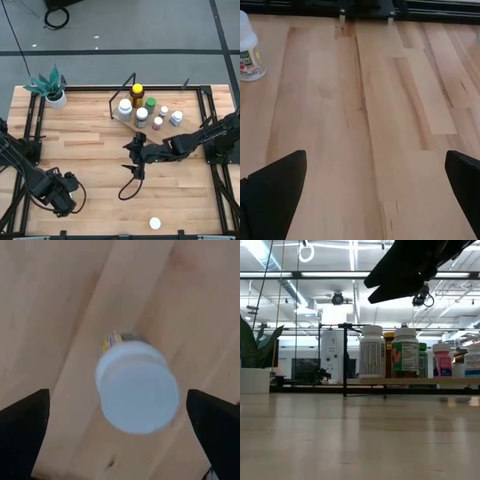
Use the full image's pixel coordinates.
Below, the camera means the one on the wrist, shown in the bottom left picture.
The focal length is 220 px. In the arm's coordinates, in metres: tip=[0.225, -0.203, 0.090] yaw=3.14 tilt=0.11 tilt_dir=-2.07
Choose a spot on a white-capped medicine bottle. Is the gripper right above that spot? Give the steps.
White-capped medicine bottle: at (137, 387)
Going straight down, the gripper lands at: (120, 393)
Offset right in the image: about 0.010 m
Offset up in the image: about 0.003 m
Image right, in the arm's axes = (cos(yaw), sin(yaw)) = (cos(3.14), sin(3.14)) = (-1.000, 0.002)
Image up, in the arm's axes = (-sin(yaw), cos(yaw)) = (-0.002, -1.000)
Move = offset right * image right + offset up * image up = 0.010 * (-1.000, 0.002) + 0.003 * (-0.002, -1.000) = (-0.010, -0.003) m
Goal = tip + move = (0.225, -0.203) + (-0.010, -0.003) = (0.215, -0.206) m
Distance to move = sqrt((-0.010)^2 + (-0.003)^2) = 0.010 m
Lined up (within 0.02 m)? 0.010 < 0.02, so yes
